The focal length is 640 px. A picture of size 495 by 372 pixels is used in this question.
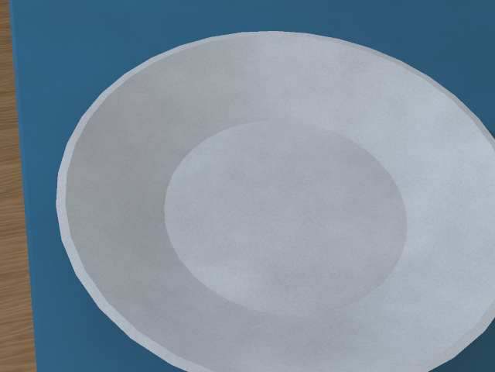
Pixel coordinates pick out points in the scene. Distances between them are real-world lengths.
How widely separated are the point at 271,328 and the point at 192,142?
0.09m

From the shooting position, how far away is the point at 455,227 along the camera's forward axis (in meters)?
0.23

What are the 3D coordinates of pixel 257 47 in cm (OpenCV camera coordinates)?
(0.4, -5.9, 27.5)

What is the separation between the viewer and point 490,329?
21.8cm

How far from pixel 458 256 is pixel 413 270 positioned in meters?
0.02

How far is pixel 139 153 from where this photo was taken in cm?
24.5

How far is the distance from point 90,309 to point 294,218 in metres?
0.08

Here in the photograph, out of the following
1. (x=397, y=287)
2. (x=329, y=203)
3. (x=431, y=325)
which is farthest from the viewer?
(x=329, y=203)

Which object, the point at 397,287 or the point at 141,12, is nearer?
the point at 397,287

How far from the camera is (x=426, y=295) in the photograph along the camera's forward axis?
21.1 cm

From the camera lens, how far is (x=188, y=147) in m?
0.26

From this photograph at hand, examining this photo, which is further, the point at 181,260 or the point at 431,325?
the point at 181,260

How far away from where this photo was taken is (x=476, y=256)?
0.22 m

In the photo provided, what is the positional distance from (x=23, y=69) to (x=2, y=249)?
0.99 metres

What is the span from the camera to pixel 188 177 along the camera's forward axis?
0.25 meters

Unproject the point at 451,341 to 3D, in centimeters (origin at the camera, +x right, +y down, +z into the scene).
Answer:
(6.0, 4.6, 18.9)

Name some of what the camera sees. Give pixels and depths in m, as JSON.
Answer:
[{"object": "plate", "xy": [283, 208], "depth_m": 0.241}]

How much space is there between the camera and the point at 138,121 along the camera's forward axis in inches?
9.86
